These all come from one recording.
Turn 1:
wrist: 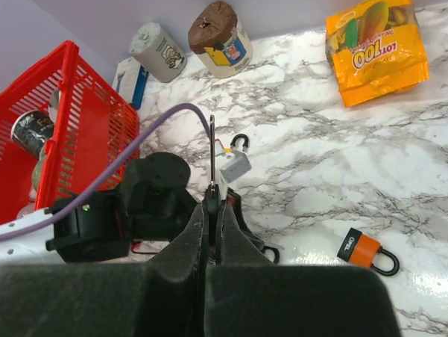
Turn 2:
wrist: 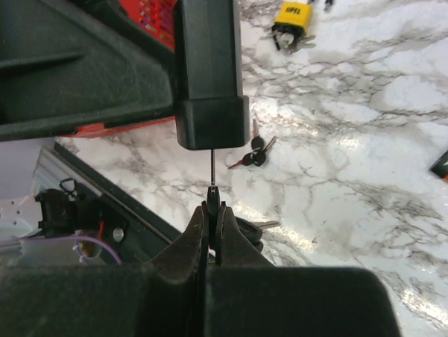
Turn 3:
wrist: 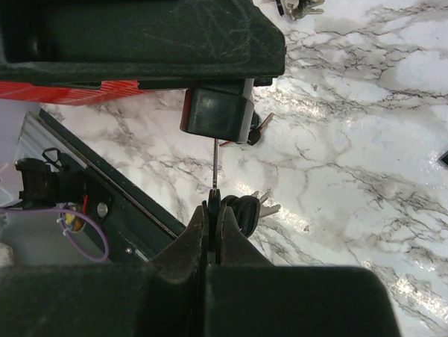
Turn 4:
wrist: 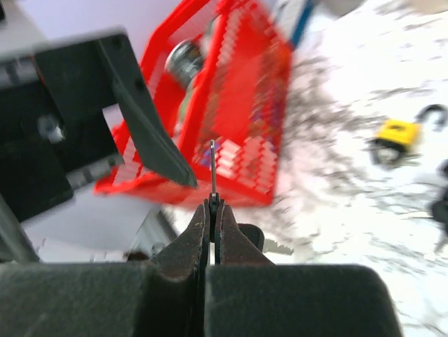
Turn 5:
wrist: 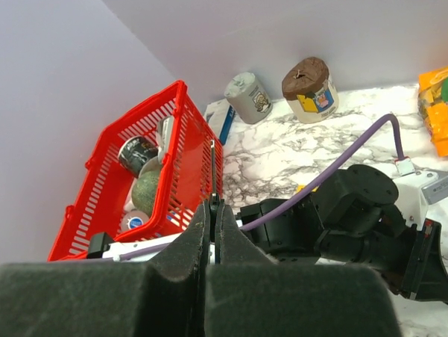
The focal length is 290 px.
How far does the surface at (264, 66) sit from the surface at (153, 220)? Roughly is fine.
around 55 cm

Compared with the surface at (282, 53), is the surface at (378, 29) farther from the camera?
no

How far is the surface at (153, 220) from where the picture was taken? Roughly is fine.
around 48 cm

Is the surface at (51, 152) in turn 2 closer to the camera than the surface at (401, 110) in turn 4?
no

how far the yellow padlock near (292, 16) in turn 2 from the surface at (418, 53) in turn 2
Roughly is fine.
around 17 cm

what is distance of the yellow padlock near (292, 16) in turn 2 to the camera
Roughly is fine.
around 42 cm

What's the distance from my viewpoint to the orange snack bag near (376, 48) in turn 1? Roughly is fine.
around 44 cm

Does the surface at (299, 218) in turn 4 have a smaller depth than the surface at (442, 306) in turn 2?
no

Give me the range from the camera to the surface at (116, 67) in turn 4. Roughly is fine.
around 20 cm

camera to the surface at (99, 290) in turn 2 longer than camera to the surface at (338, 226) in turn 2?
no

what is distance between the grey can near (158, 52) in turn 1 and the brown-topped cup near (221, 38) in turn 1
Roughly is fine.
around 20 cm

